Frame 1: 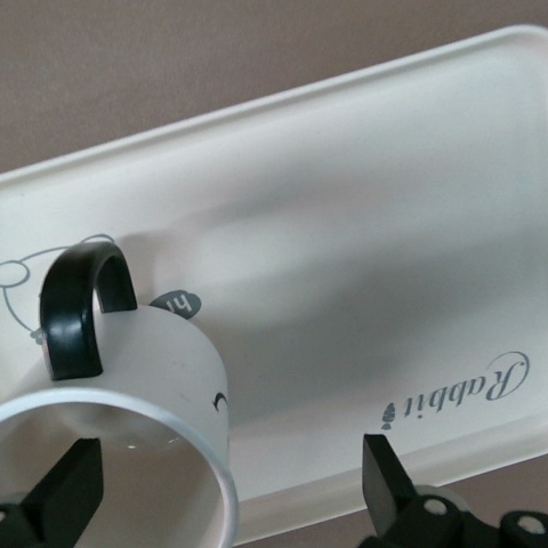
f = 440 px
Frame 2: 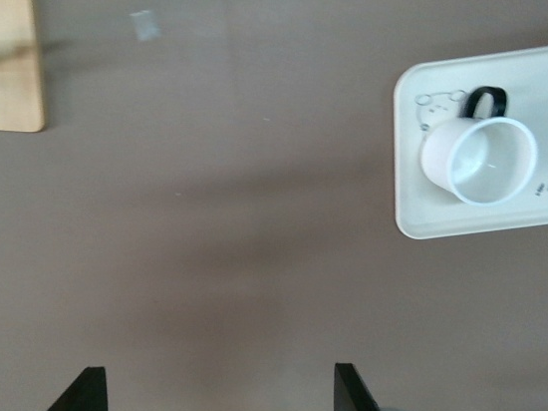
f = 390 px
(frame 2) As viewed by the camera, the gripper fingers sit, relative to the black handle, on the left.
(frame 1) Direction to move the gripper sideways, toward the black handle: left.
